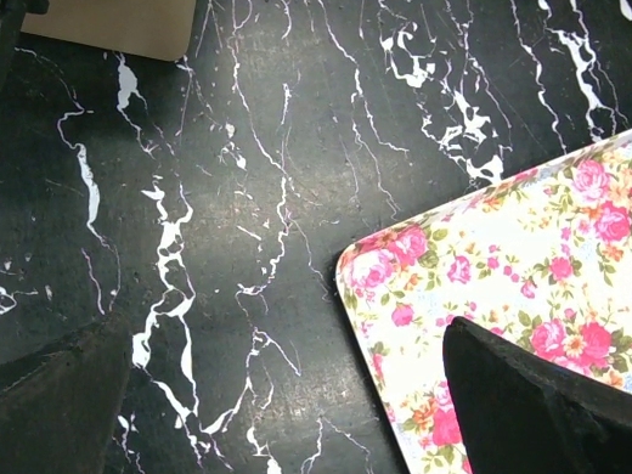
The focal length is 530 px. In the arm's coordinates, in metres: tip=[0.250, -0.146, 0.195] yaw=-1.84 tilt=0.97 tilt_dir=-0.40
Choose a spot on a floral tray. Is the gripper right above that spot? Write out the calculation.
Floral tray: at (585, 257)
Where the gripper would land: (235, 312)
Offset right in the image: about 0.246 m
Offset up in the image: about 0.038 m
Image right, in the arm's axes = (cos(yaw), sin(yaw)) = (cos(-1.84), sin(-1.84)) = (-0.266, -0.964)
Image up, in the arm's axes = (-sin(yaw), cos(yaw)) = (0.964, -0.266)
Move = offset right * image right + offset up * image up = 0.246 * (-0.266, -0.964) + 0.038 * (0.964, -0.266) = (-0.029, -0.247) m
Goal = tip + move = (0.250, -0.146) + (-0.029, -0.247) = (0.221, -0.393) m
Distance to move = sqrt((-0.029)^2 + (-0.247)^2) = 0.249 m
Lined up (within 0.02 m)? 0.249 >= 0.02, so no
